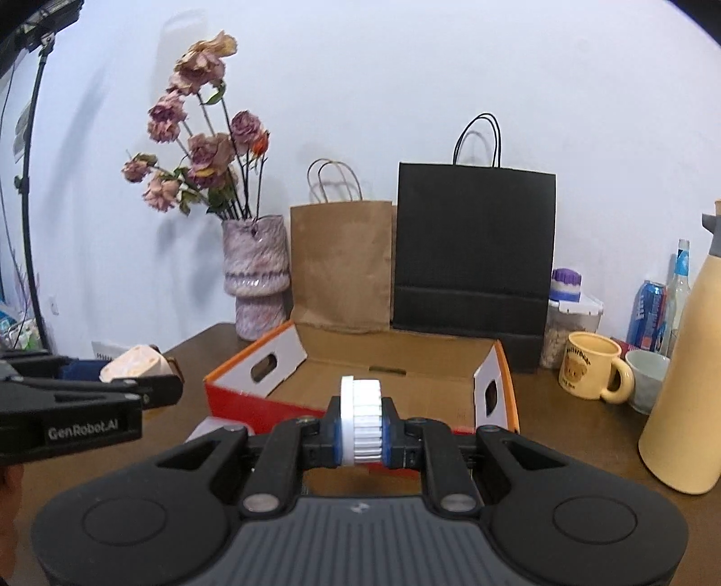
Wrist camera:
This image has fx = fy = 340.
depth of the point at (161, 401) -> 0.142 m.
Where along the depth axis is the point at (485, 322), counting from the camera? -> 0.527 m.
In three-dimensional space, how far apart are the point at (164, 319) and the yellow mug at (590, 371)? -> 1.048 m.
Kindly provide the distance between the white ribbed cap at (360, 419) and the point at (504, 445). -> 0.049 m.
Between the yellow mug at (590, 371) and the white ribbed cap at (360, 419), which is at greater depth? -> The yellow mug.
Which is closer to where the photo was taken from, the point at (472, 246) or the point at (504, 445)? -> The point at (504, 445).
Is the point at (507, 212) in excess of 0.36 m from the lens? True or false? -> True.
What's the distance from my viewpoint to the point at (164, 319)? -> 0.879 m.
